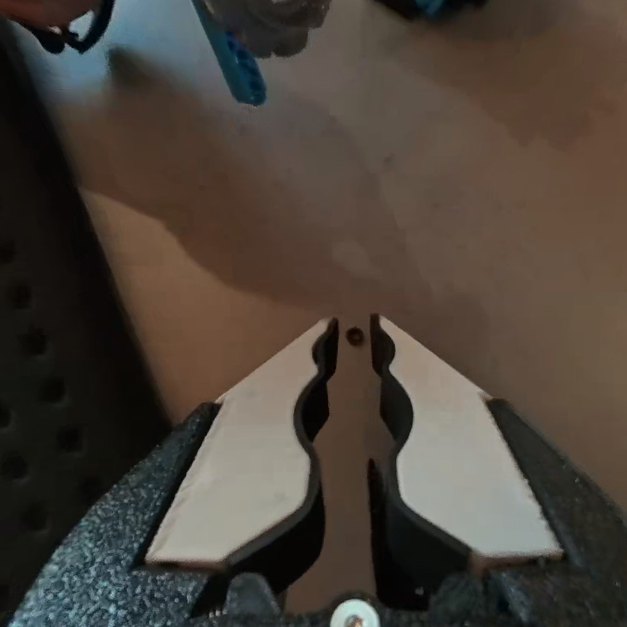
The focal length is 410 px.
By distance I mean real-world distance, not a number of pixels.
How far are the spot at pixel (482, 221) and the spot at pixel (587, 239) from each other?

Approx. 4.7 cm

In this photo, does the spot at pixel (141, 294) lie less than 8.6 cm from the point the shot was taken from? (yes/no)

No

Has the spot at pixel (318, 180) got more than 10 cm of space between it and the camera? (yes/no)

Yes

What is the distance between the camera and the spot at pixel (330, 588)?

Approx. 15.5 cm

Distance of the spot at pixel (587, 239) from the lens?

Approx. 17.7 cm

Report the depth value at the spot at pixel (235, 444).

Approx. 8.3 cm

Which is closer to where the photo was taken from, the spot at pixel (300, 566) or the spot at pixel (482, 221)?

The spot at pixel (300, 566)

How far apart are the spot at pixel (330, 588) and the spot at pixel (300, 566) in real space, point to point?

Approx. 10.8 cm

